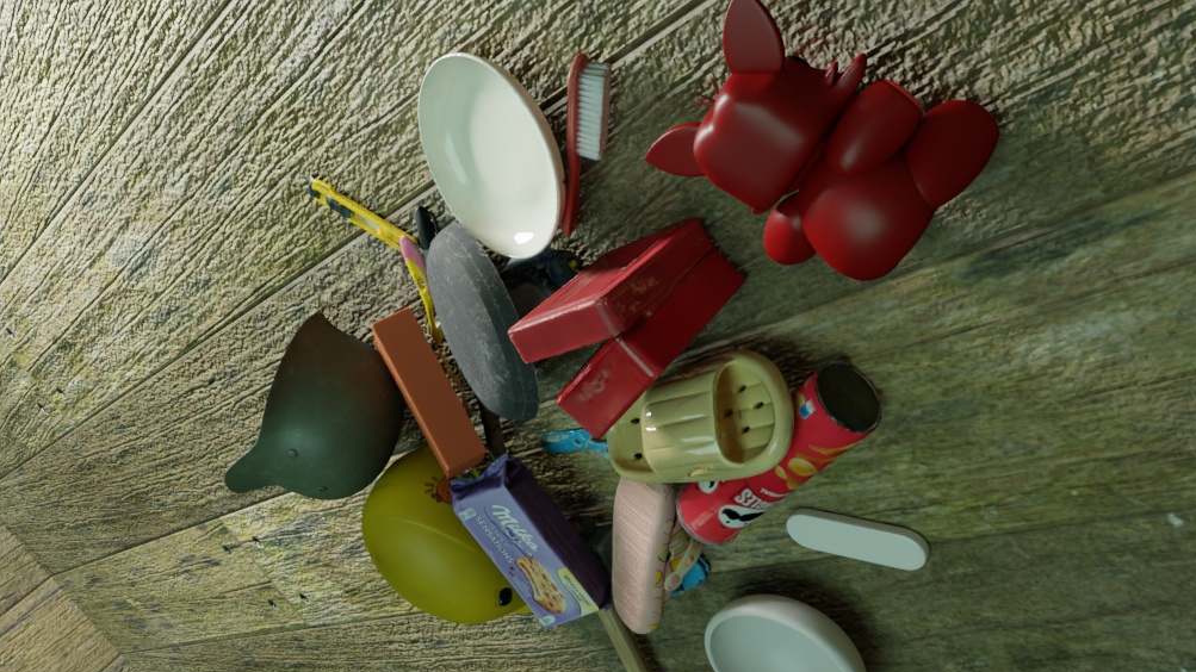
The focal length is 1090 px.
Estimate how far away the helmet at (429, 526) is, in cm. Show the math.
Opposite edges: (392, 462), (490, 621)
True size parallel to the image plane ≈ 22.0 cm
Size in pixels = √((490 − 392)² + (621 − 462)²) = 187 px
Distance from the camera = focal length × true size ÷ size in pixels = 1090 × 22.0 ÷ 187 = 128.2 cm
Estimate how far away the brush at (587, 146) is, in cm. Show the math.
Opposite edges: (581, 53), (567, 237)
True size parallel to the image plane ≈ 15.4 cm
Size in pixels = √((581 − 567)² + (237 − 53)²) = 185 px
Distance from the camera = focal length × true size ÷ size in pixels = 1090 × 15.4 ÷ 185 = 90.7 cm
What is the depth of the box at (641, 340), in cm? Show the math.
Opposite edges: (560, 408), (735, 267)
True size parallel to the image plane ≈ 18.7 cm
Size in pixels = √((735 − 560)² + (408 − 267)²) = 225 px
Distance from the camera = focal length × true size ÷ size in pixels = 1090 × 18.7 ÷ 225 = 90.6 cm
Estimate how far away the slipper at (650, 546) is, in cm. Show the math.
Opposite edges: (650, 484), (646, 634)
True size parallel to the image plane ≈ 15.7 cm
Size in pixels = √((650 − 646)² + (634 − 484)²) = 150 px
Distance from the camera = focal length × true size ÷ size in pixels = 1090 × 15.7 ÷ 150 = 114.1 cm
